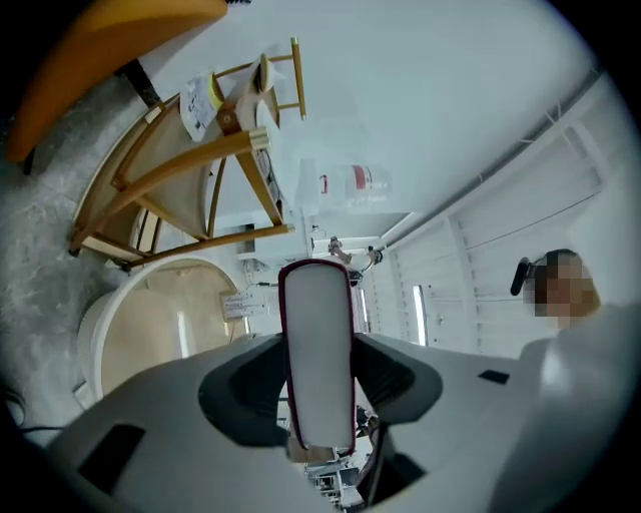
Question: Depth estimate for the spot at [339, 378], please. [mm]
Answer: 88 mm or so.

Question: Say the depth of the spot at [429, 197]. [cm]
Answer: Its depth is about 271.1 cm.

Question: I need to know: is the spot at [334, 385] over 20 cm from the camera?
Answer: No.

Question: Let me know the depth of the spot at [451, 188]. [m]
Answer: It's roughly 2.081 m from the lens.

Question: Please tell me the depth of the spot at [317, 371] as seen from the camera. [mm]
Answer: Around 89 mm.

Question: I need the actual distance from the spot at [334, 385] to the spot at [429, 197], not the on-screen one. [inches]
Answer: About 147.6 in, straight-line.

